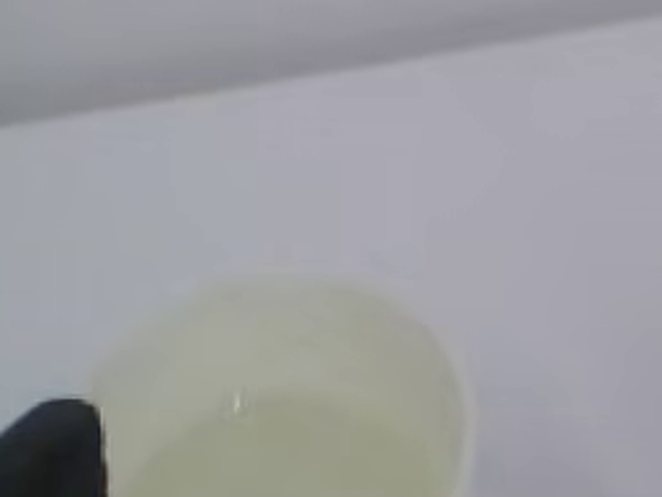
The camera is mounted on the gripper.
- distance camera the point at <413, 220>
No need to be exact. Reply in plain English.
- Looks like 0.41 m.
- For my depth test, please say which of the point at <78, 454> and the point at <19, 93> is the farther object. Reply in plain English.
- It would be the point at <19, 93>.
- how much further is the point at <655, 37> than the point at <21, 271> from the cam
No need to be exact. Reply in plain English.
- 0.11 m, approximately.
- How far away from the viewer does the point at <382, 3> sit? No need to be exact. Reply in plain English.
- Looks like 0.48 m.
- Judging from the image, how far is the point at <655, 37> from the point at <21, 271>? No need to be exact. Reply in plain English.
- Straight line: 0.27 m.
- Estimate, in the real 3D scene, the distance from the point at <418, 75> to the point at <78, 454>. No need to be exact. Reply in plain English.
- I'd say 0.40 m.
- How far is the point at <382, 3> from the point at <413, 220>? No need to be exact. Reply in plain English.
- Roughly 0.11 m in a straight line.
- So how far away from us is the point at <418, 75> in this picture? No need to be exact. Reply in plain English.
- I'd estimate 0.49 m.
